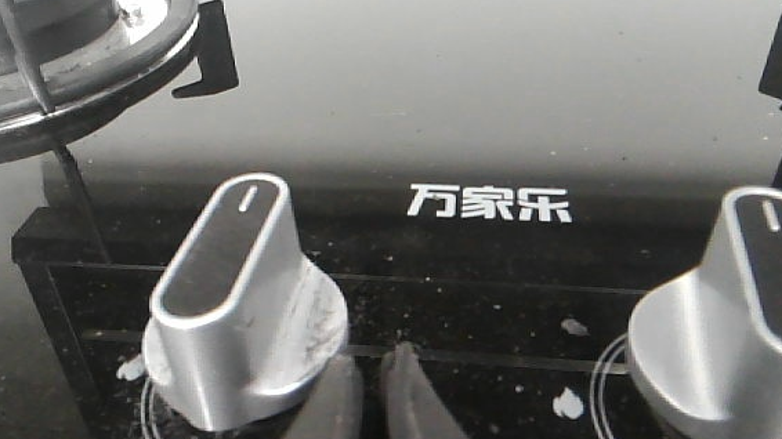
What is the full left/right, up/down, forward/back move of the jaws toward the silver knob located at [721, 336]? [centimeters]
Right: 6.3 centimeters; up: 0.8 centimeters; forward: 0.9 centimeters.
